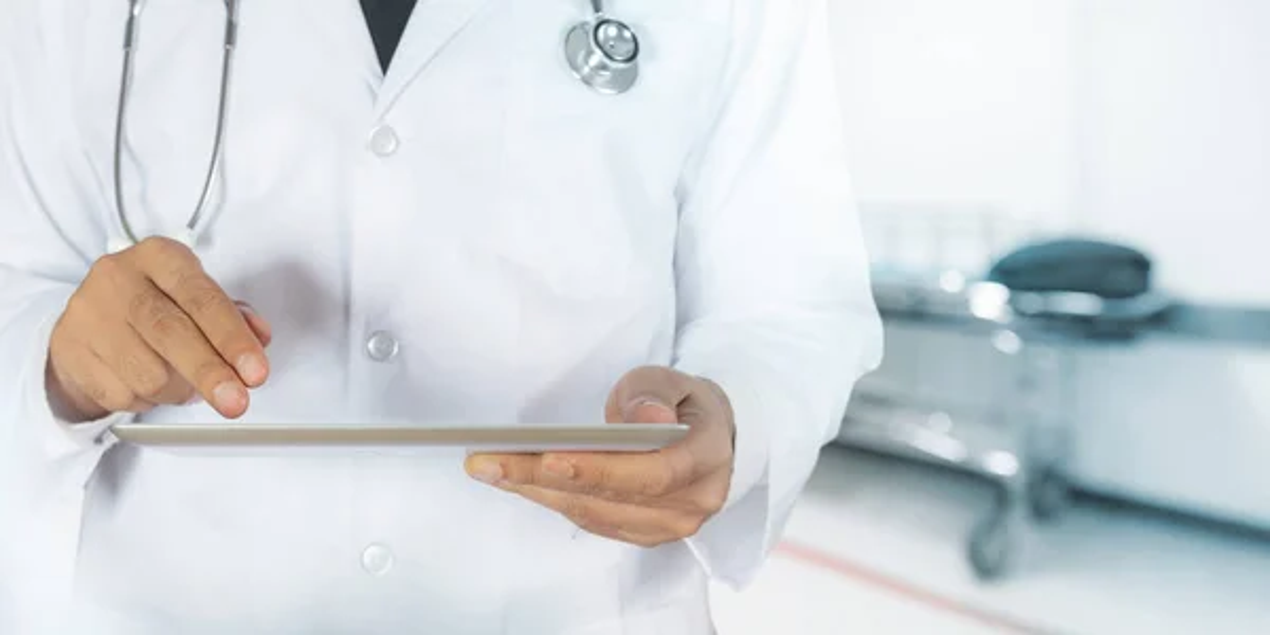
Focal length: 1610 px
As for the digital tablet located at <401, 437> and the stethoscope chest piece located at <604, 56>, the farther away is the stethoscope chest piece.
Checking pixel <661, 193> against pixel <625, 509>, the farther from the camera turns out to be pixel <661, 193>.
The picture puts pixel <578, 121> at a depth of 33.5 inches.
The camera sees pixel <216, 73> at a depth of 32.4 inches.
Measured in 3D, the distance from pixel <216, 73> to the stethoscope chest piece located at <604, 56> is 7.9 inches.
